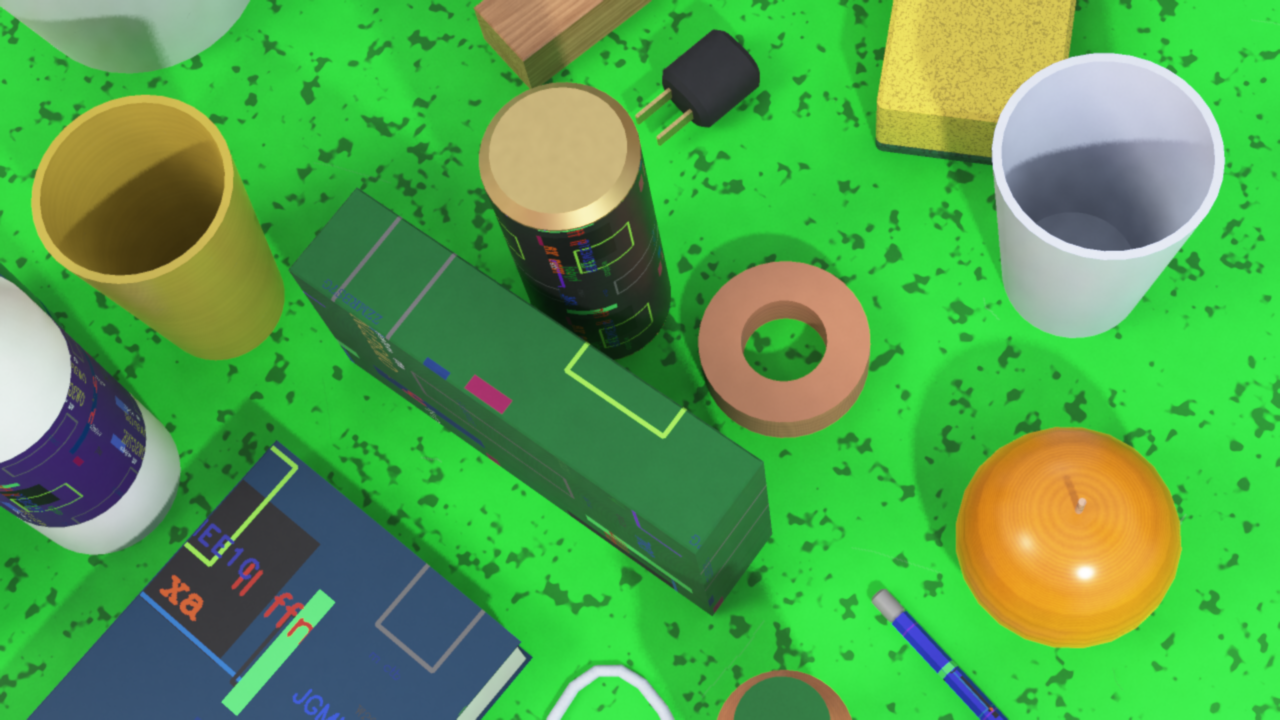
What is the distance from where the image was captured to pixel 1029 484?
25.68 inches

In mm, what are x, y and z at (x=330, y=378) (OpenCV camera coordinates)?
(-120, 7, 760)

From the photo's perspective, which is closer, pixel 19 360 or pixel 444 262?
pixel 19 360

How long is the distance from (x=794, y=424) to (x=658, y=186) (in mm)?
118

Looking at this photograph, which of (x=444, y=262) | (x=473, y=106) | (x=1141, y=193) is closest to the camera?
(x=444, y=262)

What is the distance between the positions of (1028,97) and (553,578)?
0.24 m

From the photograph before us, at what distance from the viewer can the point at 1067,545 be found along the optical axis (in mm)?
642

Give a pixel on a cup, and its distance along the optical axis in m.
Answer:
(1099, 187), 0.731 m

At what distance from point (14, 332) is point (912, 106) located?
1.087 feet

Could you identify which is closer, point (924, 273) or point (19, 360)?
point (19, 360)

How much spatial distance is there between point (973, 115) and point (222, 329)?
290 mm

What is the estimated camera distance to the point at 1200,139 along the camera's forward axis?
2.160ft

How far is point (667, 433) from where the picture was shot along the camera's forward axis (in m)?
0.64

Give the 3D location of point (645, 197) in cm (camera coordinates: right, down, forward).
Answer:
(0.2, -5.4, 65.6)

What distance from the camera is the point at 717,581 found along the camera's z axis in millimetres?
684

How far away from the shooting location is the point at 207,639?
700mm

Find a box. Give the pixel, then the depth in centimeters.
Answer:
[539, 400], 64.9 centimeters

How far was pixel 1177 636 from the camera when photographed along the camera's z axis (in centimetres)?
69.7

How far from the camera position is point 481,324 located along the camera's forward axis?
0.66 meters
